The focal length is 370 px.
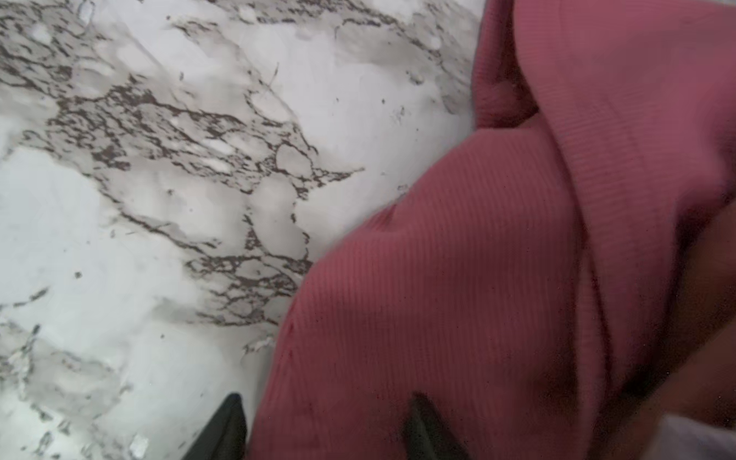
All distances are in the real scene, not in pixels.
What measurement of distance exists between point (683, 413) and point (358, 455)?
71 mm

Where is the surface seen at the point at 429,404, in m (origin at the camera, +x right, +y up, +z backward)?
(0.014, -0.038, -0.091)

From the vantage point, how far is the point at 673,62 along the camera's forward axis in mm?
113

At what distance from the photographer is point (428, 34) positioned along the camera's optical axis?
5.20 inches

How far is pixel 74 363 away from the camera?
94 millimetres

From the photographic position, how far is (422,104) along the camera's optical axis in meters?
0.129

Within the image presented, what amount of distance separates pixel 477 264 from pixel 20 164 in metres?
0.126

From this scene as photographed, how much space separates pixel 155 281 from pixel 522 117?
4.94 inches

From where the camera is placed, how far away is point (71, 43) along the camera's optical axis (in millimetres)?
97

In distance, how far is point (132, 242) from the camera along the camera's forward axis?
3.92 inches

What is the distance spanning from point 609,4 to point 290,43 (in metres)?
0.110

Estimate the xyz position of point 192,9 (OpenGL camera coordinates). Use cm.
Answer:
(-5.6, 6.6, -10.8)

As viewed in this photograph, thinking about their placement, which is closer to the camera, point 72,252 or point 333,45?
point 72,252

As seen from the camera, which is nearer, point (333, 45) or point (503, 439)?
point (503, 439)

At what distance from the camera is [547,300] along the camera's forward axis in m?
0.098

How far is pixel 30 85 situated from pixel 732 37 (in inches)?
8.04

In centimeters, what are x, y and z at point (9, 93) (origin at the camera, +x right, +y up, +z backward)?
(-10.2, 3.6, -9.2)

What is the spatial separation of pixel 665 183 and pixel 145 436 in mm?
148

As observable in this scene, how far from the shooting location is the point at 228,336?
0.348 feet

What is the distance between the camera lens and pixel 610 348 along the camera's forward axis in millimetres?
98

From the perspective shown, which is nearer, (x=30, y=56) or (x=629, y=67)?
(x=30, y=56)
